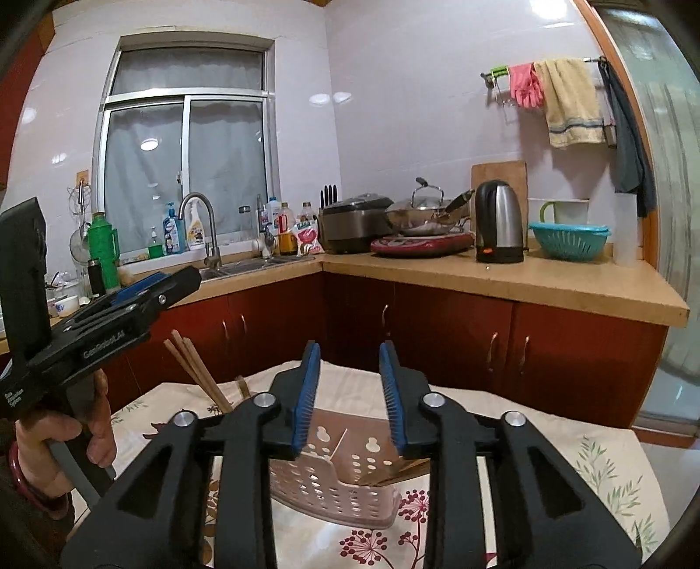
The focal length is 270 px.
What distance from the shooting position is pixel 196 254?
1230mm

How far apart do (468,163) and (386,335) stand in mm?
824

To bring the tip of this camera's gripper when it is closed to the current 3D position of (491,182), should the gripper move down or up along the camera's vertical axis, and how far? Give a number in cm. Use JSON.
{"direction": "up", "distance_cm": 30.9}

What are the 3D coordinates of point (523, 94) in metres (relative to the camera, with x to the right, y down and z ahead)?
(0.620, -0.674, 0.638)

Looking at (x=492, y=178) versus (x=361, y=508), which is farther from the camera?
(x=492, y=178)

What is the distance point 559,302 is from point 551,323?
0.176 ft

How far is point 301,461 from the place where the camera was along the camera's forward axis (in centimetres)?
20.4

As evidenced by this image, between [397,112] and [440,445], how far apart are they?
5.063ft

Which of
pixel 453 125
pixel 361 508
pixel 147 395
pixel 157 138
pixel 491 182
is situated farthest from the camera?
pixel 157 138

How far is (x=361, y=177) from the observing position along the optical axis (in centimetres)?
156.2

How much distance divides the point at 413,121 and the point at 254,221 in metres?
1.021

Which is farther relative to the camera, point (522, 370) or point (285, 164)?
point (285, 164)

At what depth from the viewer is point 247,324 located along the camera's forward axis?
87.2cm

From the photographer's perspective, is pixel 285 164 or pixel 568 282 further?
pixel 285 164

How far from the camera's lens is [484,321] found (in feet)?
1.838

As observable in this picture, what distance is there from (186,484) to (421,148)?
141.7cm

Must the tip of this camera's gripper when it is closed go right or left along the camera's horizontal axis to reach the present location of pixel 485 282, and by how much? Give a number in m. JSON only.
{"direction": "right", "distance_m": 0.292}

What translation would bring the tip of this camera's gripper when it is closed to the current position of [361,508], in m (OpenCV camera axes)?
(0.010, 0.201, 0.080)

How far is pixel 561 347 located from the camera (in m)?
0.422

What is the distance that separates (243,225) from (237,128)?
682 millimetres

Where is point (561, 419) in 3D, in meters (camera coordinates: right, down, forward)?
(0.376, 0.243, 0.323)

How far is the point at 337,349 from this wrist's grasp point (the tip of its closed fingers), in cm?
97.6

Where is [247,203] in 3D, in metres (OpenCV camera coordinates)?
(-0.638, -0.491, 1.542)

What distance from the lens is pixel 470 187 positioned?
3.452 feet

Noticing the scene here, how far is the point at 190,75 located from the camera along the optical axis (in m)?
1.162

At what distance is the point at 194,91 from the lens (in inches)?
43.80

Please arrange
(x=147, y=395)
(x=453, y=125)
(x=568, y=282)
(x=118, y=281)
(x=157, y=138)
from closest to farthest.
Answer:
(x=568, y=282)
(x=147, y=395)
(x=118, y=281)
(x=453, y=125)
(x=157, y=138)
